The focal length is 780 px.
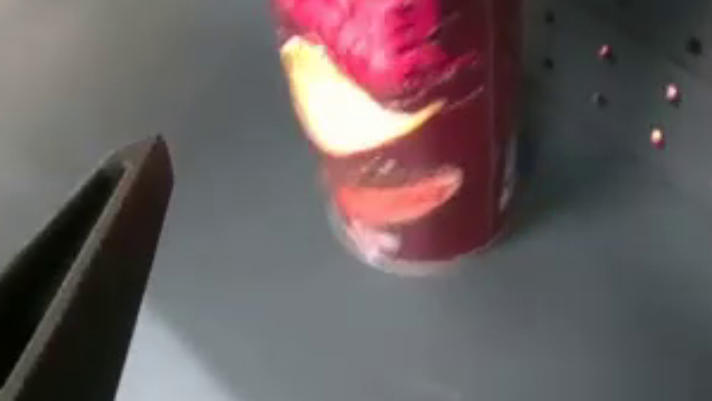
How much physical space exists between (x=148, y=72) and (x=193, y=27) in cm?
2.8

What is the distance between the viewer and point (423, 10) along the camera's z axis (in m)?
0.162

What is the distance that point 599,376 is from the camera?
249mm

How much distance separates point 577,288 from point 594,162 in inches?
1.87

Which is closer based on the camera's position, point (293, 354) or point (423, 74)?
point (423, 74)

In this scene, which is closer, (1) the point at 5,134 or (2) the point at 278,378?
(2) the point at 278,378

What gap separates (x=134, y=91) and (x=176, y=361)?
118 mm

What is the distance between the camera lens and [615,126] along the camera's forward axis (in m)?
0.267

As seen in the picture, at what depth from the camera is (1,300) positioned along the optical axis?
9.0 centimetres

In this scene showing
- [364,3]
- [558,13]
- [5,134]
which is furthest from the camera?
[5,134]

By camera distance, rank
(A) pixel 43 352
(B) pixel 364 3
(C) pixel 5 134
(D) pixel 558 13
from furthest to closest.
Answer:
(C) pixel 5 134 > (D) pixel 558 13 > (B) pixel 364 3 > (A) pixel 43 352

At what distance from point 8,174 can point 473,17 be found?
22.1 cm

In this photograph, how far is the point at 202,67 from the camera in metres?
0.326

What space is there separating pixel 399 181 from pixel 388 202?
0.044 ft

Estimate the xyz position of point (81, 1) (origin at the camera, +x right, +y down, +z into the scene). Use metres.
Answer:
(-0.121, -0.089, 0.354)

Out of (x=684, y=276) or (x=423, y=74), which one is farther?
(x=684, y=276)

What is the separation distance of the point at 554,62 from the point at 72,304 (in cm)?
21.5

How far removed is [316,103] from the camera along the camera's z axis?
0.205m

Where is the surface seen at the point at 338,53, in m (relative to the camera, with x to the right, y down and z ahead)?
(-0.004, -0.034, 0.179)

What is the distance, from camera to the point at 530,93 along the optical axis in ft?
0.954

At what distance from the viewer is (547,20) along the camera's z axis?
10.04 inches

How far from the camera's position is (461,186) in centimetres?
23.0

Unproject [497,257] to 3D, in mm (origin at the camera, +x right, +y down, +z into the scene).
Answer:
(50, 20, 270)
